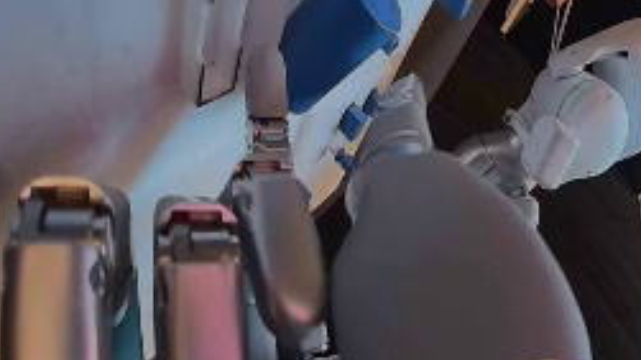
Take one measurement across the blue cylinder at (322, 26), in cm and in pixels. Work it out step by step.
Physical size ≈ 2.8 cm
Edges: (299, 3), (358, 62)
Size in pixels = √((358 − 299)² + (62 − 3)²) = 83 px
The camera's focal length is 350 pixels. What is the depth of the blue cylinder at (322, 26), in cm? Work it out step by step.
Depth = focal length × physical size / size in pixels = 350 × 2.8 / 83 = 11.8 cm
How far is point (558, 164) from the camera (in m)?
0.269
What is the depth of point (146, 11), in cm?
9.6
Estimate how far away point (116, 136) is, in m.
0.115
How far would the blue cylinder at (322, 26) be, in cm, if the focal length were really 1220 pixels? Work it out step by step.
Depth = focal length × physical size / size in pixels = 1220 × 2.8 / 83 = 41.2 cm
